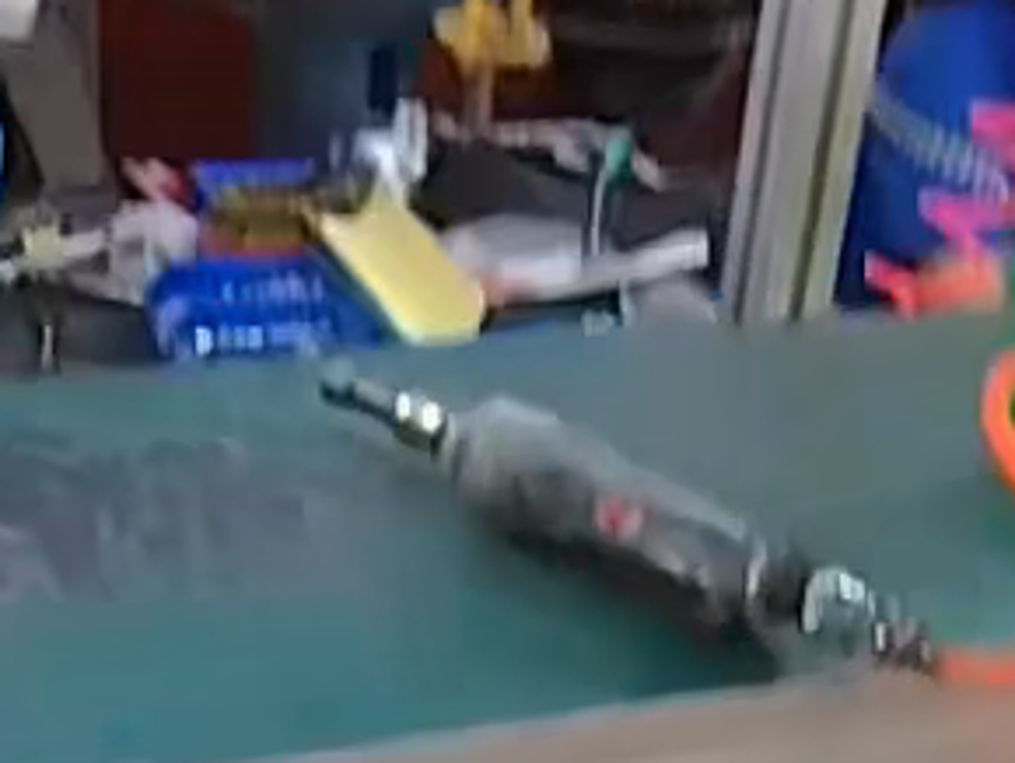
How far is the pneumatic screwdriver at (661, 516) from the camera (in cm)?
70.4
